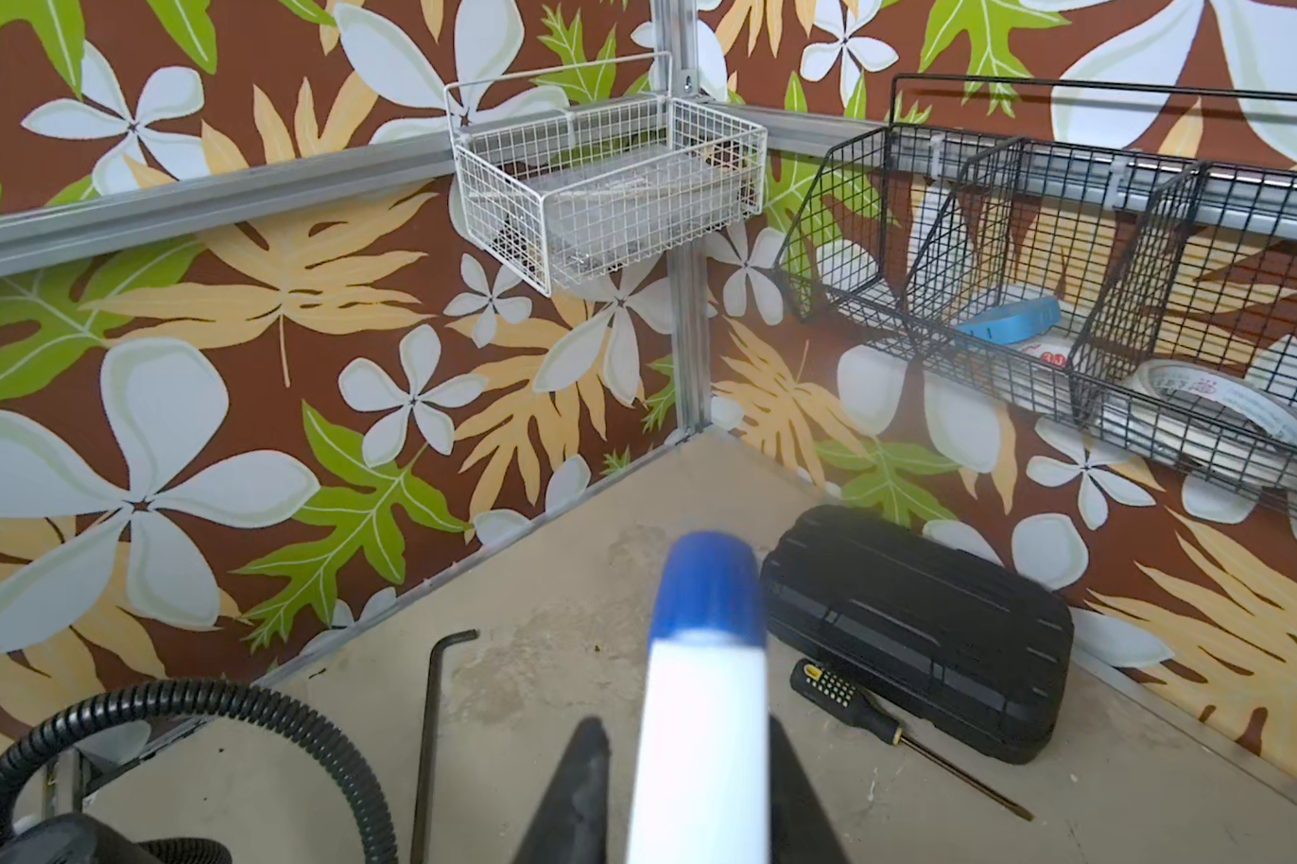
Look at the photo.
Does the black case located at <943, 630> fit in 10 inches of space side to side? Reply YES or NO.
YES.
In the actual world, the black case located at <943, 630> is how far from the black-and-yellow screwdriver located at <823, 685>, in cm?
10.7 centimetres.
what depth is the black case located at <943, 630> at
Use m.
0.521 metres.
